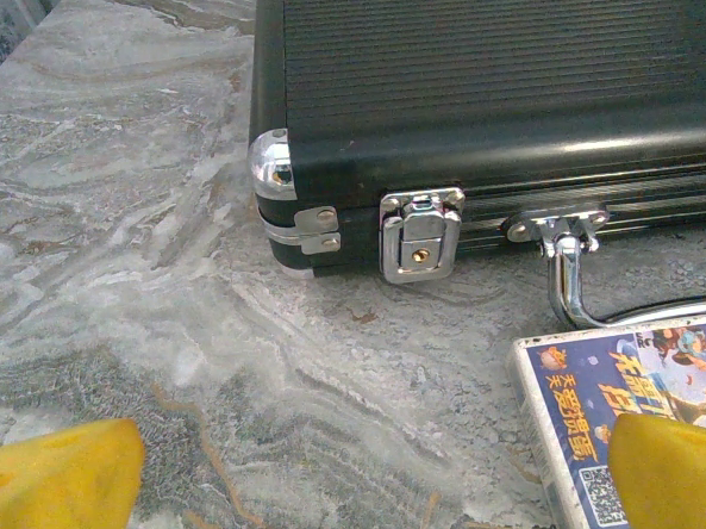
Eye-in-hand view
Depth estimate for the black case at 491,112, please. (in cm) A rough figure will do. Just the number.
14
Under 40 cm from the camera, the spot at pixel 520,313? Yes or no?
yes
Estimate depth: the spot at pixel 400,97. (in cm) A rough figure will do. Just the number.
15
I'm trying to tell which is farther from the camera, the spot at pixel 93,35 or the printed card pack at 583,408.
spot at pixel 93,35
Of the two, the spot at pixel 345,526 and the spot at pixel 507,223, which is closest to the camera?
spot at pixel 345,526
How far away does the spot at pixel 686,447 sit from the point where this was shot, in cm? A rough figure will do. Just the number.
7
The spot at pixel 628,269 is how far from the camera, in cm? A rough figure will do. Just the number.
18
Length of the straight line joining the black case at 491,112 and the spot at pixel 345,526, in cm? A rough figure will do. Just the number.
13
